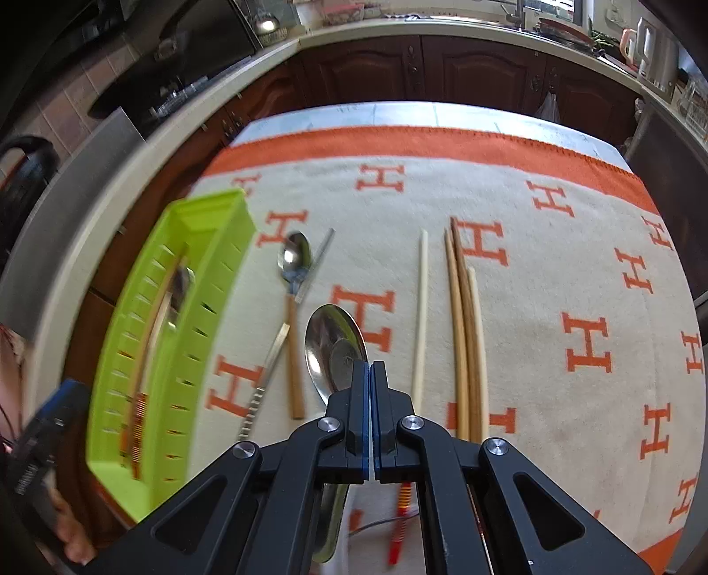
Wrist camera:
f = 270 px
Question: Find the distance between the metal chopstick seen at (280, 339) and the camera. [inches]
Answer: 7.6 in

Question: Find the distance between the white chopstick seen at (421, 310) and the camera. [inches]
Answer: 7.2 in

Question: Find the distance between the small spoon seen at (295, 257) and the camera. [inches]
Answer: 8.4 in

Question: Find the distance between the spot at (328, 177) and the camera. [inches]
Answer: 10.4 in

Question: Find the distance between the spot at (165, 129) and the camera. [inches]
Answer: 10.8 in

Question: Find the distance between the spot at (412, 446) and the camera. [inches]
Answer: 2.9 in

